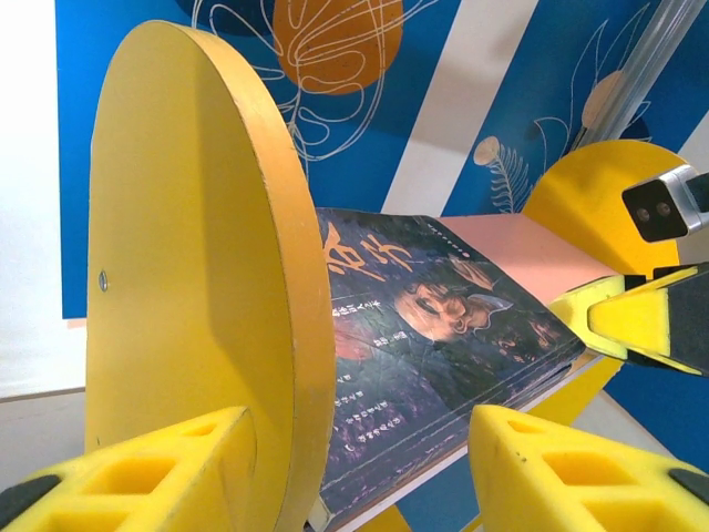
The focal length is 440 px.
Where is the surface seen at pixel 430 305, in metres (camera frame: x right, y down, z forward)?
(0.041, 0.022, 0.235)

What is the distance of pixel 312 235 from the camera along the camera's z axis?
10.0 cm

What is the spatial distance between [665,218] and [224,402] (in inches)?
11.46

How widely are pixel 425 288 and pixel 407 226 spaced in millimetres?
69

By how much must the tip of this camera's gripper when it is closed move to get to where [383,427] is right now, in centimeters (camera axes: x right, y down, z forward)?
(0.9, 2.4, 6.4)

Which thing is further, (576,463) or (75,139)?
(75,139)

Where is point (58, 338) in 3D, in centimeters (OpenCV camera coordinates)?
(-37.8, 9.3, 54.9)

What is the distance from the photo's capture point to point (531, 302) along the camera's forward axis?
28.2 cm

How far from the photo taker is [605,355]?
0.960 feet

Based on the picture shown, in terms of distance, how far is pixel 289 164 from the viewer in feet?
0.333

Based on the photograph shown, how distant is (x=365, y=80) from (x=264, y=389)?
0.500 metres

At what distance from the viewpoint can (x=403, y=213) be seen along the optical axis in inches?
27.47

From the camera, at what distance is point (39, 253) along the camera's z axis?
47.9cm

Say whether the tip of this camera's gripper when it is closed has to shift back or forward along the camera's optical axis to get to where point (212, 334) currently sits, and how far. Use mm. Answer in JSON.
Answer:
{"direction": "forward", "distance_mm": 38}

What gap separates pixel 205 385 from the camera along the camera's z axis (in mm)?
138

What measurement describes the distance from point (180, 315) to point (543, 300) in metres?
0.303

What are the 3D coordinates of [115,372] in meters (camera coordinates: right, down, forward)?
(-0.124, 0.056, 0.224)

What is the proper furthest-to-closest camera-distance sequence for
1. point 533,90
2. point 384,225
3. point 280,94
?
point 533,90 → point 280,94 → point 384,225

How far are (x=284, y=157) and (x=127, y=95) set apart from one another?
4.10 inches

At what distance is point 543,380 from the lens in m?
0.236

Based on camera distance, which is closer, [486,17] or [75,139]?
[75,139]

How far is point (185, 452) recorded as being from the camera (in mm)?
70

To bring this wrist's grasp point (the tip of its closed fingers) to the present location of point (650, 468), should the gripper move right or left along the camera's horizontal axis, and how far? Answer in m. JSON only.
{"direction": "right", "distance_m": 0.042}

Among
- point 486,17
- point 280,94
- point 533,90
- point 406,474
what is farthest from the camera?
point 533,90

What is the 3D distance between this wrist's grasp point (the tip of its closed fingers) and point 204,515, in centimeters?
3.7

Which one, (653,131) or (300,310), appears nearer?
(300,310)

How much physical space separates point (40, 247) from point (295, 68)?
34.7 cm
